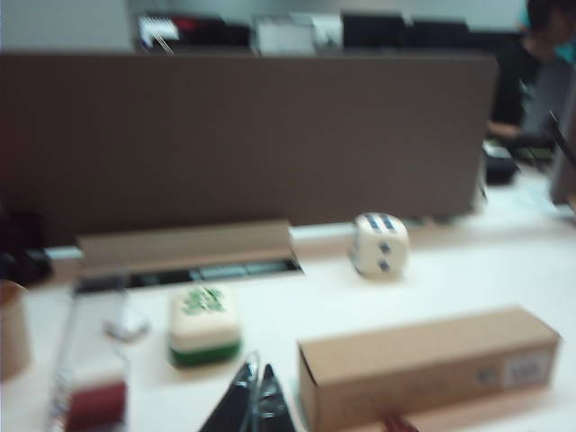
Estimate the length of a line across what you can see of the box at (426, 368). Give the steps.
True size: about 29.1 cm
Opposite edges: (300, 389), (556, 348)
Size in the image = sqrt((556 - 300)^2 + (389 - 348)^2) = 259 px
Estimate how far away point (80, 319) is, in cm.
57.1
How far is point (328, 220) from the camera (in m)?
0.828
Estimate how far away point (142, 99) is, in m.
0.653
